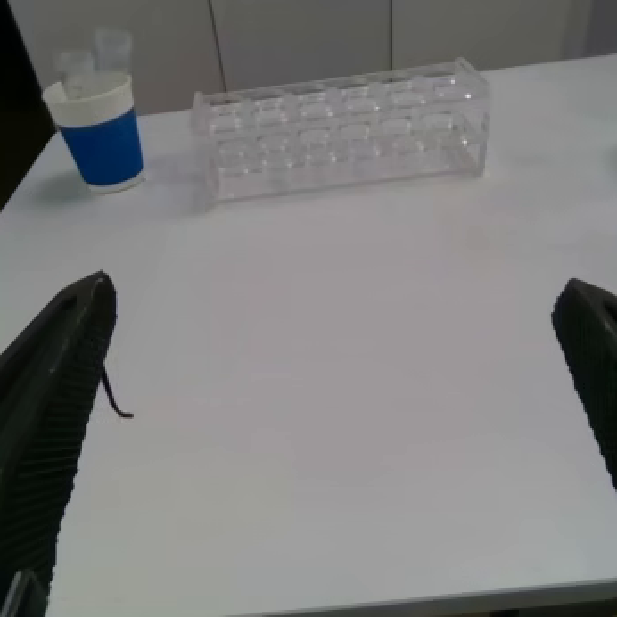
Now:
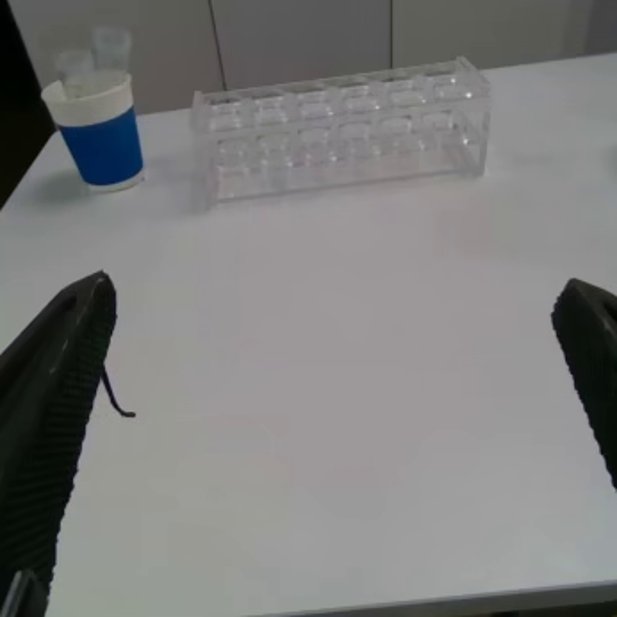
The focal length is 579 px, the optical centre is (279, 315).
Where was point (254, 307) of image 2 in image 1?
[254, 307]
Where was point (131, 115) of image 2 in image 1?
[131, 115]
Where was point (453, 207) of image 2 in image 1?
[453, 208]
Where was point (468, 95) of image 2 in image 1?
[467, 96]
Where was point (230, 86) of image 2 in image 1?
[230, 87]
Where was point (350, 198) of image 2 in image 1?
[350, 199]
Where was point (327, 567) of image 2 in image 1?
[327, 566]
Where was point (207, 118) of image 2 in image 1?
[208, 119]
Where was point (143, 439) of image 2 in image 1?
[142, 439]
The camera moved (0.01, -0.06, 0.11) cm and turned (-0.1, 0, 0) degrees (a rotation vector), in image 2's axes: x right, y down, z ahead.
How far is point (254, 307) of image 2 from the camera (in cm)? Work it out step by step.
Match in image 1: (254, 307)
Lens distortion: small
Corrected for the turn = (254, 307) rotated by (0.1, 0, 0) degrees = (254, 306)
Shift in y = 306 − 307 = -1 px, too small to triangulate
Estimated depth ≈ 38.7 cm
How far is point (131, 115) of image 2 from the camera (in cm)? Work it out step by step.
Match in image 1: (131, 115)
Lens distortion: small
Corrected for the turn = (131, 115) rotated by (0.1, 0, 0) degrees = (131, 114)
Shift in y = 114 − 115 = -1 px, too small to triangulate
Estimated depth ≈ 50.8 cm
